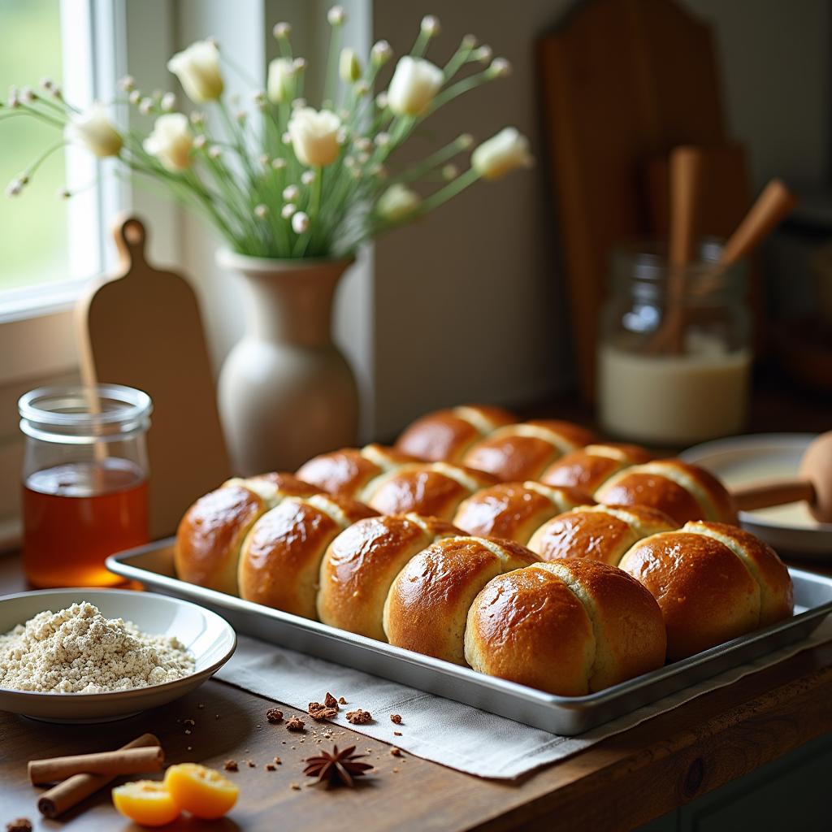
The glazed bun at (565, 628) is at a depth of four feet.
By my estimate, the glass jar at (673, 348) is six feet from the camera.
Between the spot at pixel (201, 593) and the dried apricot slice at (201, 790), the lens is nearest to the dried apricot slice at (201, 790).
The nearer to the camera, of the cinnamon stick at (97, 764) and the spot at pixel (695, 292), is the cinnamon stick at (97, 764).
